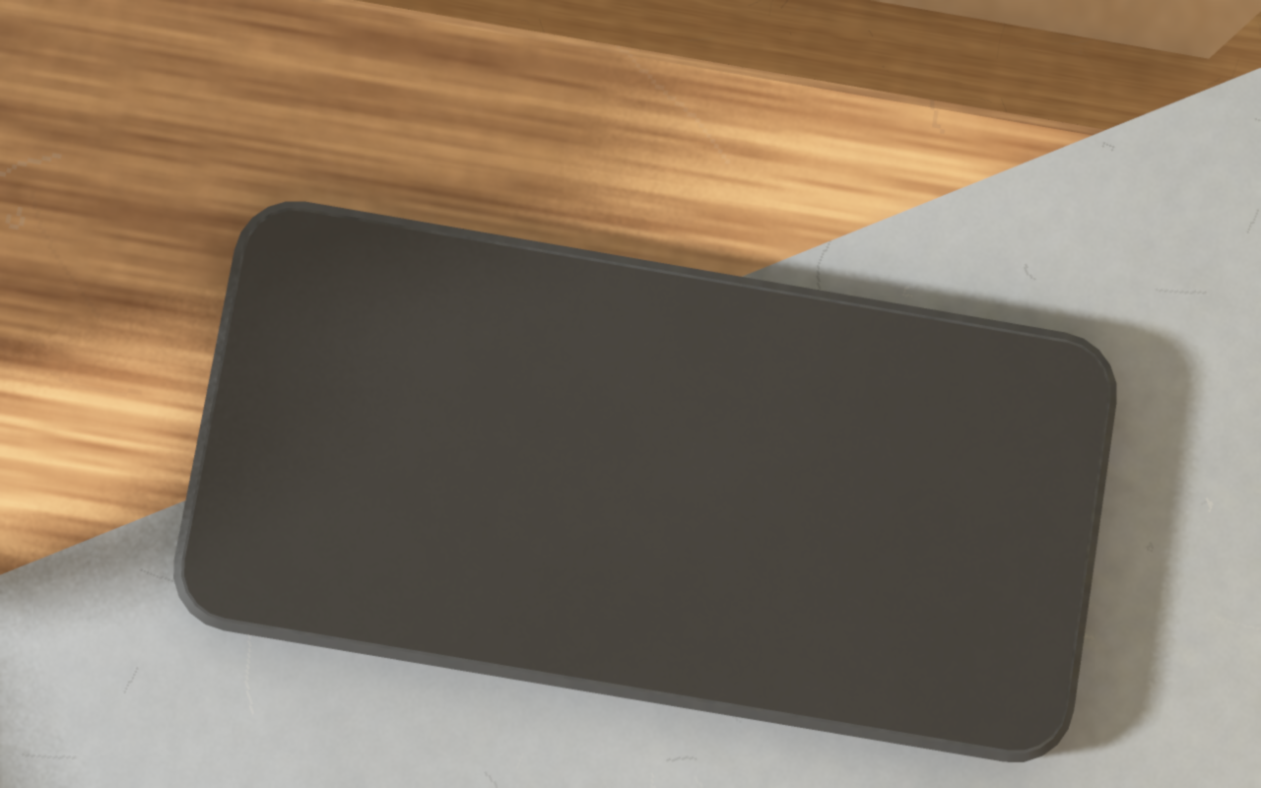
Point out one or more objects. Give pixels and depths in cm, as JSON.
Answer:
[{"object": "phone", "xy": [648, 482], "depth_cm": 35.4}]

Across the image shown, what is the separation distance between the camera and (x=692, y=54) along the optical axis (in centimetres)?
102.0

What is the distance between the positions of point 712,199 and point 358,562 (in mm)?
86

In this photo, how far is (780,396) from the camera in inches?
14.06

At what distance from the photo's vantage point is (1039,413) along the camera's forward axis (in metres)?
0.358

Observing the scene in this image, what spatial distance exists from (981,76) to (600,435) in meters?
0.709

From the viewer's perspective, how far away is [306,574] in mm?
350

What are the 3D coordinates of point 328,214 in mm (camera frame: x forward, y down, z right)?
(358, -30, -50)

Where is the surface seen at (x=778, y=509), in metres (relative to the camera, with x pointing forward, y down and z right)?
(0.355, 0.019, 0.024)

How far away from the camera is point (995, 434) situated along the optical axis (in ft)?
1.174

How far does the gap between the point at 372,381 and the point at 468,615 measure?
41 mm

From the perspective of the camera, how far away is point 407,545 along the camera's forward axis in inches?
13.84

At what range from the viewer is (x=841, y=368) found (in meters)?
0.358

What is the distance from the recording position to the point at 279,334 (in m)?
0.355
